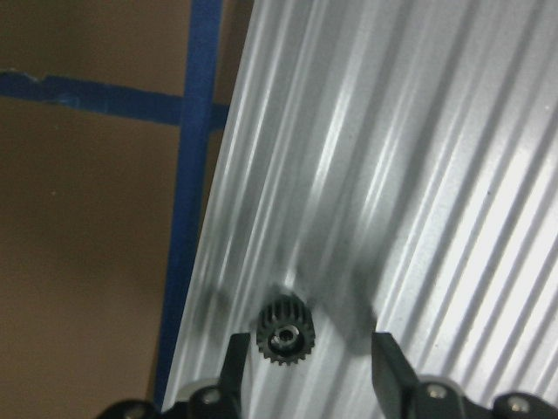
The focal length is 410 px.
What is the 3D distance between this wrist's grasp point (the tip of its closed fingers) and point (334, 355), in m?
0.010

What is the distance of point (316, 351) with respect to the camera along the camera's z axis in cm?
16.2

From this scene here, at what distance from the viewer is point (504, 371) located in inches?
6.43

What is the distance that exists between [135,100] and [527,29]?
0.433 feet

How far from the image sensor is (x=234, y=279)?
15.4cm

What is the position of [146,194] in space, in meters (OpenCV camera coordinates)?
(-0.049, -0.006, 0.147)

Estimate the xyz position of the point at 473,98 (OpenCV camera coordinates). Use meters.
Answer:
(0.065, -0.038, 0.137)

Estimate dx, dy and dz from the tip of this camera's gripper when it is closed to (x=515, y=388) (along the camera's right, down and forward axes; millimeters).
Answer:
(85, 16, 5)

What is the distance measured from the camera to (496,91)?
0.136 meters

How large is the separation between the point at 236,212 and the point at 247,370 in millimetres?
56

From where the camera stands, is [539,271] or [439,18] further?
[539,271]

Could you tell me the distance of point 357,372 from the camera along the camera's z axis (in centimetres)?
16.4

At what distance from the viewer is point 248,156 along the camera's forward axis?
0.462 feet

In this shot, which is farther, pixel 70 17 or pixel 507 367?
pixel 507 367

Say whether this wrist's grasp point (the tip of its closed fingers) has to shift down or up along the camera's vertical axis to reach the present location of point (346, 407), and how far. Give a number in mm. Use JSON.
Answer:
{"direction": "down", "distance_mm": 24}

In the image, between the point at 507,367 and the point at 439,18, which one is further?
the point at 507,367

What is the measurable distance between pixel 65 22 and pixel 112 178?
0.053 m

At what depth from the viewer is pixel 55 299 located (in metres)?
0.158

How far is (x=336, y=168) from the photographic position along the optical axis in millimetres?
143

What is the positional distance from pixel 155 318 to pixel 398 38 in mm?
134

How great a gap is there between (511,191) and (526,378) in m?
0.080

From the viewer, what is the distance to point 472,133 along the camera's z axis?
0.140m

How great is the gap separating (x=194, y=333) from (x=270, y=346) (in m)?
0.032

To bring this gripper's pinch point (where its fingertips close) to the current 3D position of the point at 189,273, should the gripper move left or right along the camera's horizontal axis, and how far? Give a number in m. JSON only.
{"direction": "left", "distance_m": 0.046}

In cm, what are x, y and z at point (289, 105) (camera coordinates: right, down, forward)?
(0.3, -3.5, 13.8)
